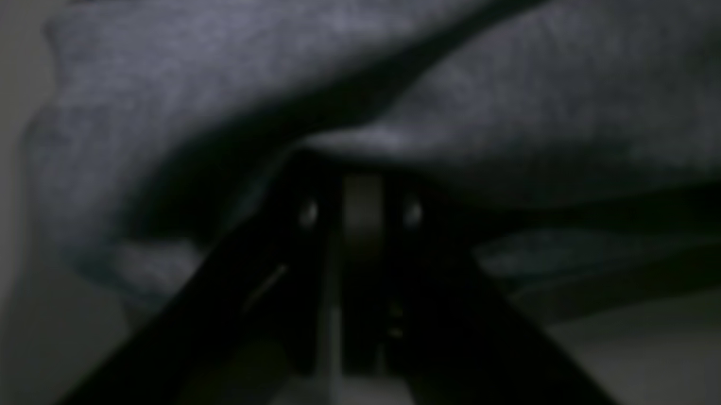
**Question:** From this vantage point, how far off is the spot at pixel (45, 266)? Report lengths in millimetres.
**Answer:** Its depth is about 116 mm.

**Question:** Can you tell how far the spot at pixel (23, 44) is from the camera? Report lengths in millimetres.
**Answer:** It's roughly 113 mm from the lens.

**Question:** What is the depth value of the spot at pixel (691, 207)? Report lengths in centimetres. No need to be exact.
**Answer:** Somewhere near 12 cm.

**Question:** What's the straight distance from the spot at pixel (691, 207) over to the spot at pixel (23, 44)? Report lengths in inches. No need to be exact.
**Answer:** The distance is about 6 in.

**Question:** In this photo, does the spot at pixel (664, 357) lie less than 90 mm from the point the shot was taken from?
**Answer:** no

